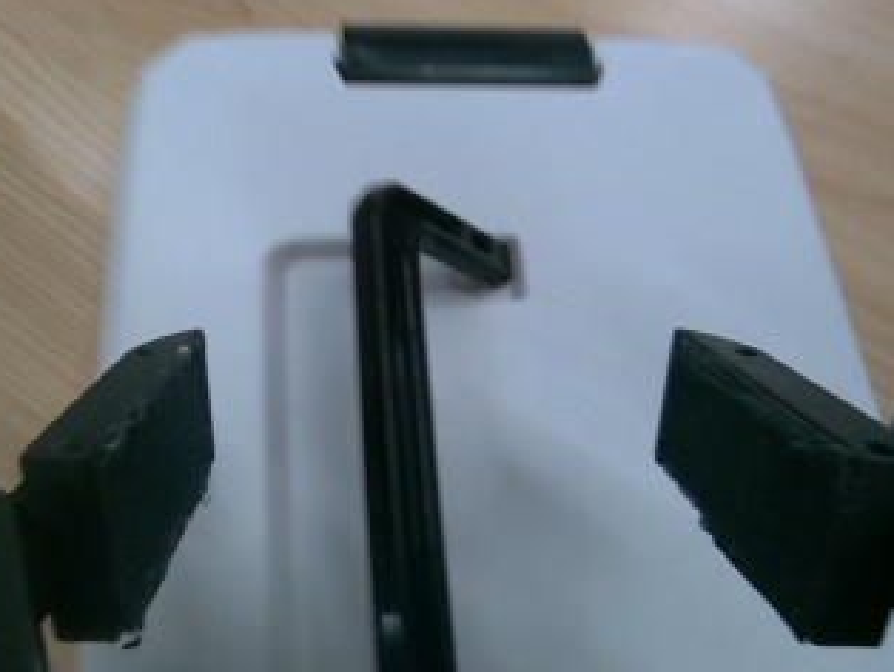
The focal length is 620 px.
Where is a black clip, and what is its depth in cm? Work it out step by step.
Location: (468, 55)
Endpoints: (340, 53), (596, 59)
Size in the image = sqrt((596 - 340)**2 + (59 - 53)**2) = 256 px
Physical size ~ 7.9 cm
Depth = focal length * physical size / size in the image = 620 * 7.9 / 256 = 19.1 cm
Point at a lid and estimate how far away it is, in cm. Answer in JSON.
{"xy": [633, 246], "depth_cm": 17.7}
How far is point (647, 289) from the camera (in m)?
0.17
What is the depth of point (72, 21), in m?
0.18
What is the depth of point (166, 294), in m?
0.16
